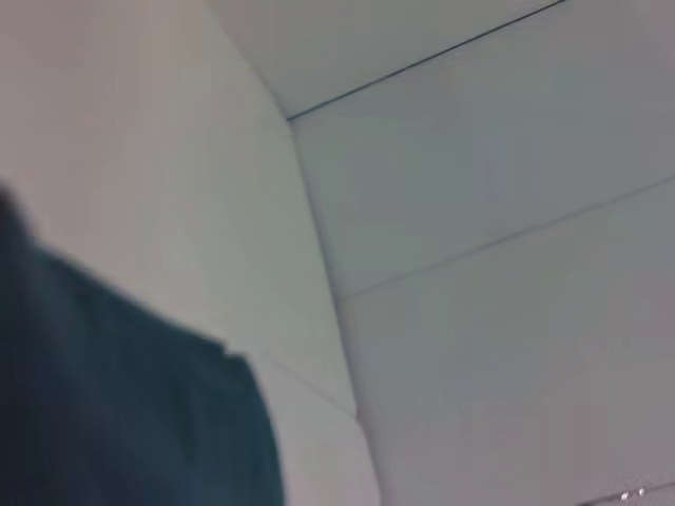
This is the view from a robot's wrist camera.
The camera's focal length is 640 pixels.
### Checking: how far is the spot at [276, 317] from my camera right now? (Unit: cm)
approx. 72.6 centimeters

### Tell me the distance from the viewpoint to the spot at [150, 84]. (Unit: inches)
approx. 24.3 inches

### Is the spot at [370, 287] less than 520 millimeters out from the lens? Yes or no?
no

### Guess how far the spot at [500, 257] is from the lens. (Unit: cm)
approx. 93.9 centimeters

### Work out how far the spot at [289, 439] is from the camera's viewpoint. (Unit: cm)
approx. 62.4 centimeters

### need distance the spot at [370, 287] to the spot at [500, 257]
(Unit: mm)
approx. 203 millimeters

